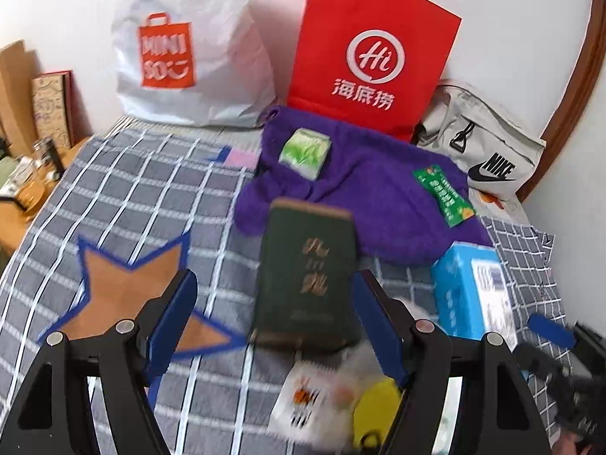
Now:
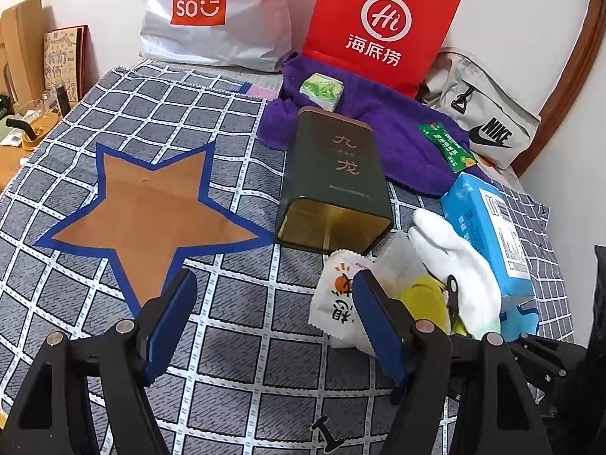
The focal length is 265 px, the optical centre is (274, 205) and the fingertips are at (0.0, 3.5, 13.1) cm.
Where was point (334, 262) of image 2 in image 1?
[296, 376]
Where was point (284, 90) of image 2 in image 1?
[262, 161]
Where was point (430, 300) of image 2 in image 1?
[387, 402]
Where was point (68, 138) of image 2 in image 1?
[51, 228]
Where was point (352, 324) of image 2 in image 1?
[309, 428]
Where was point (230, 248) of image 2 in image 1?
[206, 351]
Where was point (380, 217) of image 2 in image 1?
[342, 338]
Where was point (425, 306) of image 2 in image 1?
[383, 407]
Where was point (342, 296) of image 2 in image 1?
[301, 405]
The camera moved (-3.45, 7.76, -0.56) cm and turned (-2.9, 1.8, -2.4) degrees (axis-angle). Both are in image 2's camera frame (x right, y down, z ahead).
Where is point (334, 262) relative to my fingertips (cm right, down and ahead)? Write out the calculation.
In image 1: (296, 376)
Lens distortion: too large to triangulate
Depth by eye ~ 17.4 cm
Right of the camera ~ 4.1 cm
Down from the camera ~ 3.9 cm
Offset = (right, down, depth) - fingertips = (4.1, 3.9, 17.4) - (0.0, 3.5, 13.1) = (4.1, 0.4, 4.3) cm
Between the fingers? no
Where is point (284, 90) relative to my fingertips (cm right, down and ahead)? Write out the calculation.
In image 1: (262, 161)
Lens distortion: too large to triangulate
Depth by eye ~ 31.2 cm
Right of the camera ~ 1.2 cm
Down from the camera ~ -14.5 cm
Offset = (right, down, depth) - fingertips = (1.2, -14.5, 31.2) - (0.0, 3.5, 13.1) = (1.2, -18.0, 18.1) cm
Between the fingers? no
